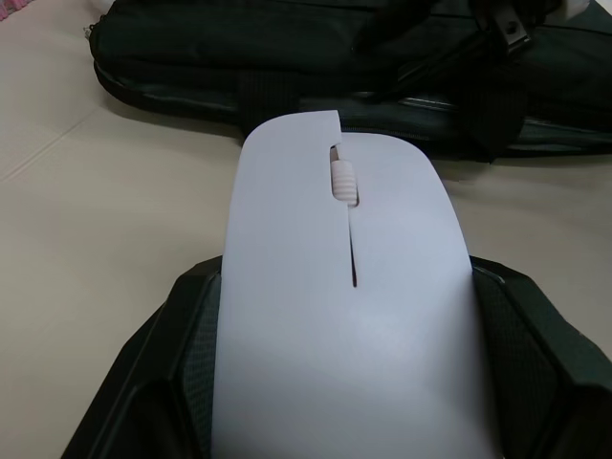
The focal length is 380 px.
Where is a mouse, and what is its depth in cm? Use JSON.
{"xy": [351, 356], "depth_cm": 7.0}
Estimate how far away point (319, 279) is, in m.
0.076
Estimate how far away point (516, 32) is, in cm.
19.1
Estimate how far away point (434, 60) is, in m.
0.215
